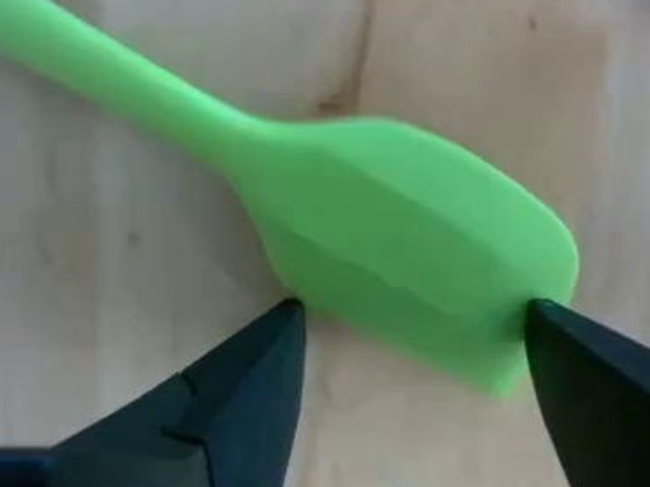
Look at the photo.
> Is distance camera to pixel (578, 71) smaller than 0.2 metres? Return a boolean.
True
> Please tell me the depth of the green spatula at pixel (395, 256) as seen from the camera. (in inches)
About 3.4 inches
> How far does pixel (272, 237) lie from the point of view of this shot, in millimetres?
About 83 millimetres
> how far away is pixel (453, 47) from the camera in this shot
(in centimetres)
About 7.6 centimetres
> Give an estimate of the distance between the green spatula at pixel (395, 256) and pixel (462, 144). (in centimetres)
About 1.9 centimetres
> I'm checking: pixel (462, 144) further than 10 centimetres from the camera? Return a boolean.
False
